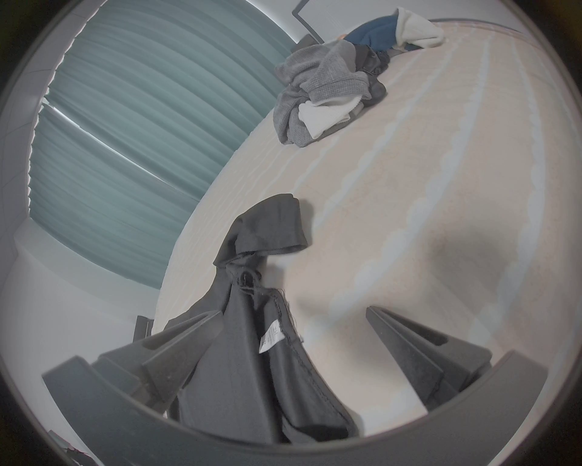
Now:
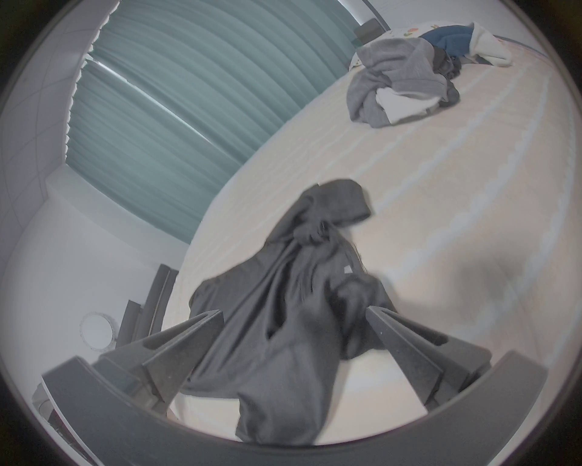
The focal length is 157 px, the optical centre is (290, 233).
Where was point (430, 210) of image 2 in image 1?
[356, 236]
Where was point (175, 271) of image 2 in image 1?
[152, 320]
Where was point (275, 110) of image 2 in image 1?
[224, 141]
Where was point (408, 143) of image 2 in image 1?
[331, 157]
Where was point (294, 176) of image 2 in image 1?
[234, 213]
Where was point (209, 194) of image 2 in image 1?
[173, 235]
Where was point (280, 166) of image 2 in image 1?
[225, 201]
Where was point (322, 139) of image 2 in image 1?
[258, 167]
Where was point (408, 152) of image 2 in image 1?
[331, 167]
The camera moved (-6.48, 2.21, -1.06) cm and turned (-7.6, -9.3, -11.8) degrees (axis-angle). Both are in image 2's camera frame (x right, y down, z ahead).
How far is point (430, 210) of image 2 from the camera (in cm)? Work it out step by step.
Same point in image 1: (356, 236)
Lens distortion: too large to triangulate
Depth ≈ 12.0 cm
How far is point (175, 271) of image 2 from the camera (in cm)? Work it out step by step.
Same point in image 1: (152, 320)
Lens distortion: too large to triangulate
Depth ≈ 190.8 cm
